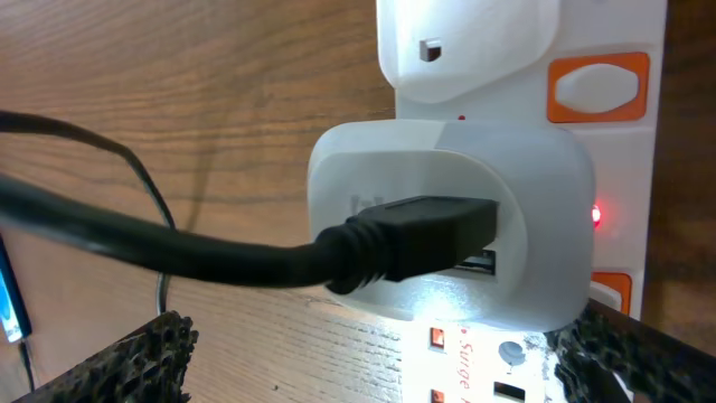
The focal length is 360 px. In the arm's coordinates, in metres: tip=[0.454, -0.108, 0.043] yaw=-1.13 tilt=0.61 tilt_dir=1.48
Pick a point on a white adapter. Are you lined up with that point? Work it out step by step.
White adapter: pixel (386, 161)
Where the gripper would land, going straight down: (429, 272)
Gap right in the picture ≈ 0.011 m (measured in the arm's xy plane; from this camera angle, the point appears left of the landing spot)
Gap up in the picture ≈ 0.045 m
Picture right, in the arm's axes = (cos(yaw), sin(yaw)) = (cos(-1.13), sin(-1.13)) = (0.427, -0.904)
Picture up, in the arm's axes = (-sin(yaw), cos(yaw)) = (0.904, 0.427)
Move = gap right × picture right + gap up × picture up = 0.011 × (0.427, -0.904) + 0.045 × (0.904, 0.427) = (0.045, 0.009) m
Goal = tip + move = (0.454, -0.108) + (0.045, 0.009) = (0.499, -0.099) m
Distance to move = √(0.045² + 0.009²) = 0.046 m
Lined up (within 0.02 m)? 0.046 ≥ 0.02, so no
